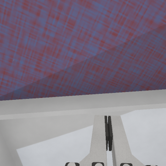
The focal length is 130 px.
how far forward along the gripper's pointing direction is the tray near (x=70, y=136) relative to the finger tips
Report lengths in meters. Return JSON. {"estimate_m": 0.058}
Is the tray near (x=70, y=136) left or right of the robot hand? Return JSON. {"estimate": "left"}
